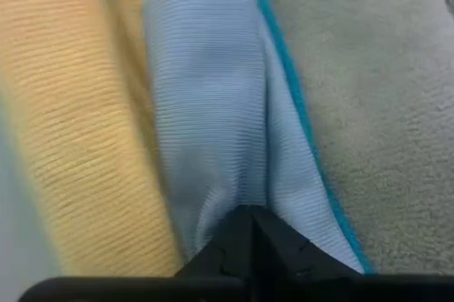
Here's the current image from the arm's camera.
The towel located at <45, 39> would fall on which page of a book spread, right or left, if the image is printed mirrored?
Right

Where would you grab the cloth located at <411, 145>, its left or right side, to pull it out toward the nearest side edge of the image?
Right

